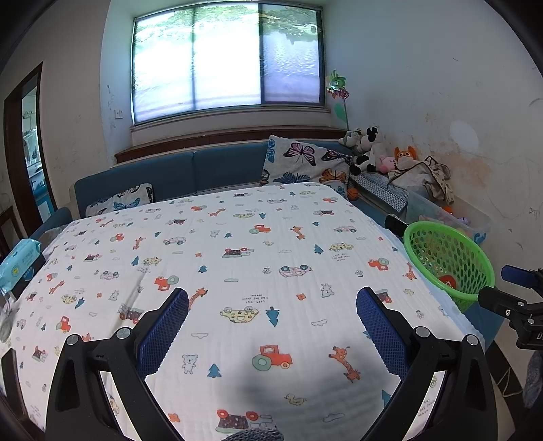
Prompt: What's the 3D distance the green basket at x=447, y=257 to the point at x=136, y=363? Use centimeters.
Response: 66.9 cm

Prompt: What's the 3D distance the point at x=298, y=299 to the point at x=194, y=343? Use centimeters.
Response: 15.6 cm

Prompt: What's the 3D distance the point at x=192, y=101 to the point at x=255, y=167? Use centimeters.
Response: 116.3 cm

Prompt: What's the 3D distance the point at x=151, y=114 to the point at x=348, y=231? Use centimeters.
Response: 219.1 cm

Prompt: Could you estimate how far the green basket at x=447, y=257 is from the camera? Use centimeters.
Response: 43.2 cm

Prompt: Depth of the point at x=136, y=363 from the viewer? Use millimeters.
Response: 50 mm

